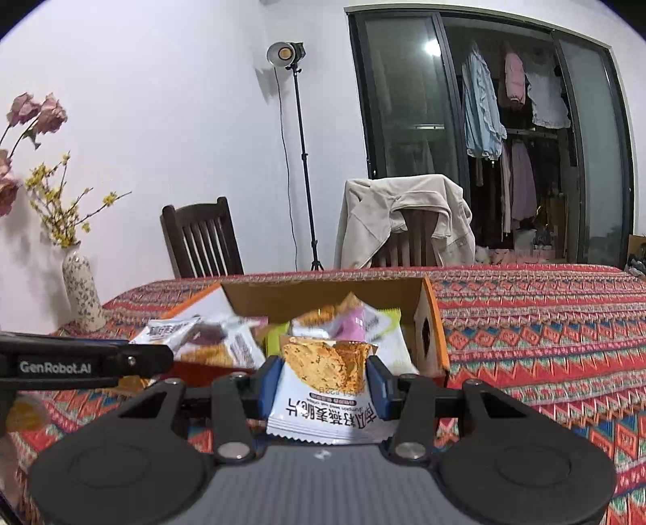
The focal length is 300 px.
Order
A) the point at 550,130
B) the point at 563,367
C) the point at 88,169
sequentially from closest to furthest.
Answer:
1. the point at 563,367
2. the point at 88,169
3. the point at 550,130

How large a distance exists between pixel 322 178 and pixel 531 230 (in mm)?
2818

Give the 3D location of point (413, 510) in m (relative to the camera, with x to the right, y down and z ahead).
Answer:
(0.015, 0.037, 0.039)

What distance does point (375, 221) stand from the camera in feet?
3.863

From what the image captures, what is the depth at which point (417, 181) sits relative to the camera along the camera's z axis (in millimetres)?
1125

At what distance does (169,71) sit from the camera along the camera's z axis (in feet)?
2.667

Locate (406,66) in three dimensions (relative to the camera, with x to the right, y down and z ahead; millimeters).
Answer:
(584, -1595, 1621)

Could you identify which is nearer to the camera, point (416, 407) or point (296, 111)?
point (416, 407)

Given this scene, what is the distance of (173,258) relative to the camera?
959 mm

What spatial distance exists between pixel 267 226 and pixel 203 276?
65.3cm

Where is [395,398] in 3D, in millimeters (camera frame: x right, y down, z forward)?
(23, 35, 91)

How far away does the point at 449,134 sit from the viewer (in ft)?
5.699

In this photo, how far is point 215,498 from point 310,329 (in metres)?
0.229

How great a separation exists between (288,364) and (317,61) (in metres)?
2.133

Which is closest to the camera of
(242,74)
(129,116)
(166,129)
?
(129,116)

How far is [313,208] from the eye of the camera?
6.159 ft

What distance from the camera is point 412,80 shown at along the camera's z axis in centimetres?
166.2

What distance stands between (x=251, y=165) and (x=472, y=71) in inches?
81.84

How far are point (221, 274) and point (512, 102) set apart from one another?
106.85 inches

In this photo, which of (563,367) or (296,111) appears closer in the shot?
(563,367)

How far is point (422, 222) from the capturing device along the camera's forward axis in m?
1.159

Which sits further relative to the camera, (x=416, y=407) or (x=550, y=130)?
(x=550, y=130)

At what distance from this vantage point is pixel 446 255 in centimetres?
114.4
